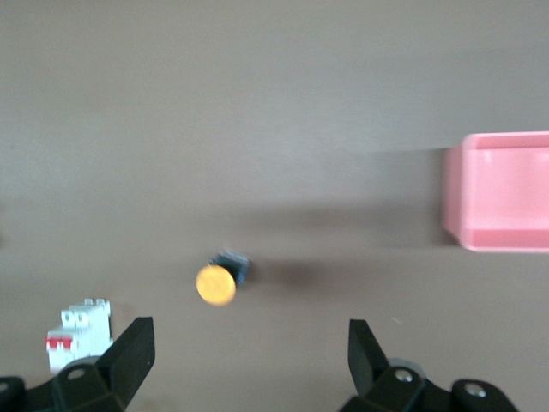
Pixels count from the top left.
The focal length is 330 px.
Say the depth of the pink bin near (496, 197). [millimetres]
363 millimetres
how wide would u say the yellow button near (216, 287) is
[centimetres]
4.0 centimetres
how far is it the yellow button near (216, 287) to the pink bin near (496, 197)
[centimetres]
31.7 centimetres
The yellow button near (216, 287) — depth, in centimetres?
32.9 centimetres
